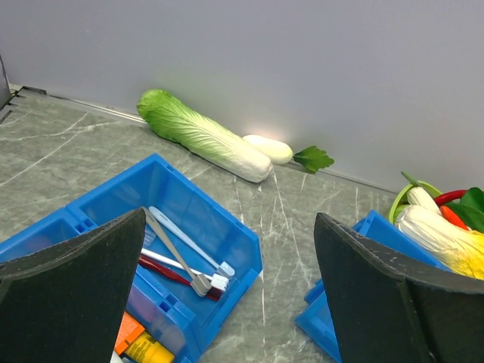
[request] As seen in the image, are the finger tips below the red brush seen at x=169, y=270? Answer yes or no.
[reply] No.
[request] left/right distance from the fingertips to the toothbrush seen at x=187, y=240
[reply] 8.5 centimeters left, more or less.
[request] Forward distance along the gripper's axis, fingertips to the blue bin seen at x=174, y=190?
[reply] I'd say 20.3 centimeters.
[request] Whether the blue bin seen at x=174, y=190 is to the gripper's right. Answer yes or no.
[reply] no
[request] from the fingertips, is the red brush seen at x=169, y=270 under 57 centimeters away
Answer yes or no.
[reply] yes
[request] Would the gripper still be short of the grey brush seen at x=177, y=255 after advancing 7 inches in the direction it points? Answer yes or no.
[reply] no
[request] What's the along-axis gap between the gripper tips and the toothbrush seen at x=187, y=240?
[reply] Approximately 15.8 centimeters.
